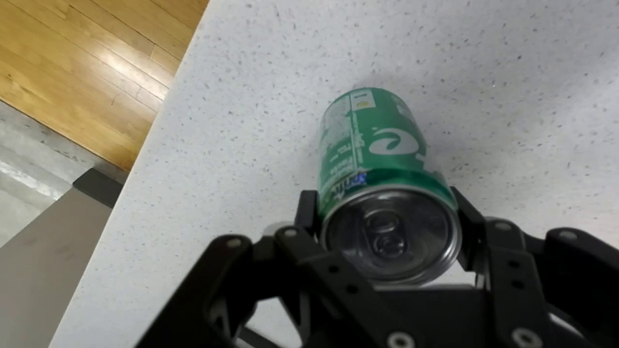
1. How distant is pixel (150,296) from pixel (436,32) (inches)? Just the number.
16.3
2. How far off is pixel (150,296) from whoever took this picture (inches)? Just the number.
16.7
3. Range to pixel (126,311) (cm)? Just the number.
45.0
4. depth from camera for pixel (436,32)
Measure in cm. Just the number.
21.8
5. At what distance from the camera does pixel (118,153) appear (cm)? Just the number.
141.5
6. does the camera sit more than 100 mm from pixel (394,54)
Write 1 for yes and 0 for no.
1
